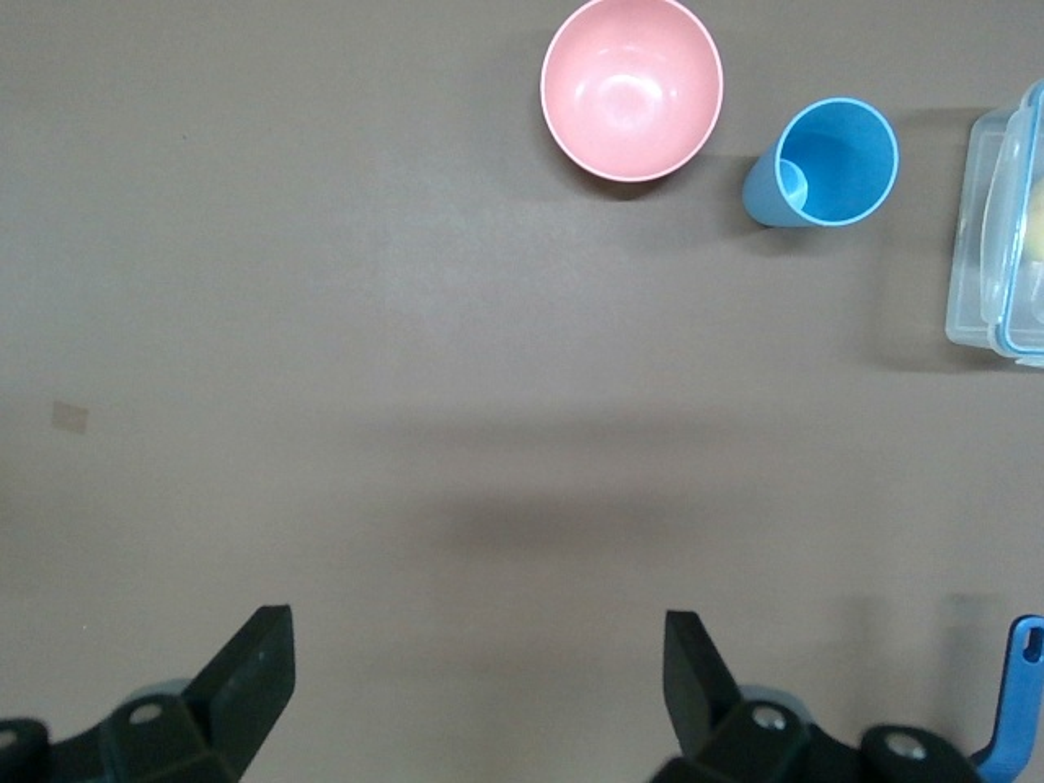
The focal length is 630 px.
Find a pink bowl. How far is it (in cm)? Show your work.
Position in the image: (632, 88)
Edges: (542, 90), (721, 90)
Size in the image = 721 - 542 = 179 px
True size ≈ 13.6 cm
Distance from the camera = focal length * true size / size in the image = 630 * 13.6 / 179 = 47.9 cm
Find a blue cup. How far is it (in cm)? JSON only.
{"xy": [827, 172], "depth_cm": 49.4}
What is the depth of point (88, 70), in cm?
51.2
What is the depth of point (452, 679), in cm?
57.8
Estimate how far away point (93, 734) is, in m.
0.10
